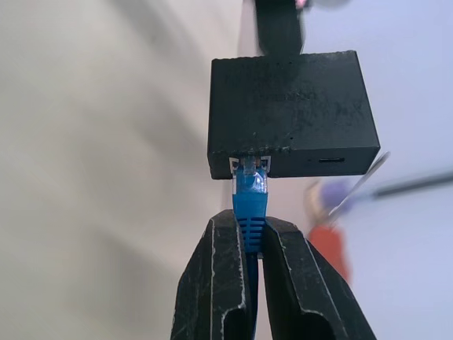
### What would you say the width of the small black box is in meters?
0.06 m

### How far away does the small black box sit from the point where this was shot in meters?
0.11 m

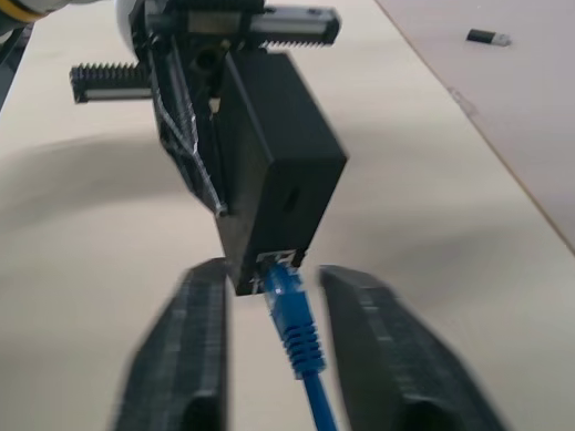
### How far away does the small black box sit from the point where this was shot in meters?
0.10 m

